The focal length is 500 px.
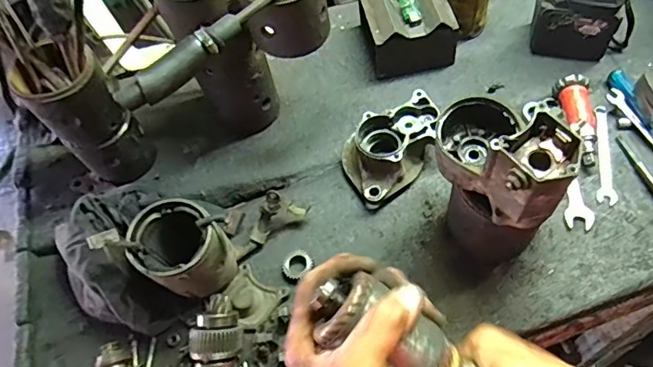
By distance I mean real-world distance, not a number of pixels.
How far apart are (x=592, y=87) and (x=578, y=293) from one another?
0.331 meters

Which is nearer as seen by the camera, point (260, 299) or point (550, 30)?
point (260, 299)

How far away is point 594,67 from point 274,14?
19.23 inches

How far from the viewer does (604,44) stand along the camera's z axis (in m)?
0.695

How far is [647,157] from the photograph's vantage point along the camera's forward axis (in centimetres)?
62.0

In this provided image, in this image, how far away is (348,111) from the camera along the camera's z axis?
717 millimetres

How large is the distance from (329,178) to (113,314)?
0.286 metres

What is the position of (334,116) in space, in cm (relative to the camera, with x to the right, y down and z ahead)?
(1.6, -9.5, 71.7)

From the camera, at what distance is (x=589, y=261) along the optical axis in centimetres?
56.9

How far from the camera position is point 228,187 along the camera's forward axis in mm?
686

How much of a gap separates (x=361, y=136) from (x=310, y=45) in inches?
5.86

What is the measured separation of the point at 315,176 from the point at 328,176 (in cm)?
1.7

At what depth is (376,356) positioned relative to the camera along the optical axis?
284mm

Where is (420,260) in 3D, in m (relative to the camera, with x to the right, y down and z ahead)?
(0.118, 0.096, 0.610)

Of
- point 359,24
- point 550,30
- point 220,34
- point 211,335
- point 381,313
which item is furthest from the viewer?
point 359,24

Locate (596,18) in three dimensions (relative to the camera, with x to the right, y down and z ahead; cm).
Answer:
(38.1, -23.4, 65.0)

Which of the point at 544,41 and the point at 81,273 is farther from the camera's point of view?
the point at 544,41

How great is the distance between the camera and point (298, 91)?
75.3 cm

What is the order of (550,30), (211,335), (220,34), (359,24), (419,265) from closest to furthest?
(220,34), (211,335), (419,265), (550,30), (359,24)

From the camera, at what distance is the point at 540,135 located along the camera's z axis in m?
0.426

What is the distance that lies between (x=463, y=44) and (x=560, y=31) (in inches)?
5.89

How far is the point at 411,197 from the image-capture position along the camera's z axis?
651mm

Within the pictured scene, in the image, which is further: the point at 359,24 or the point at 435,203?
the point at 359,24
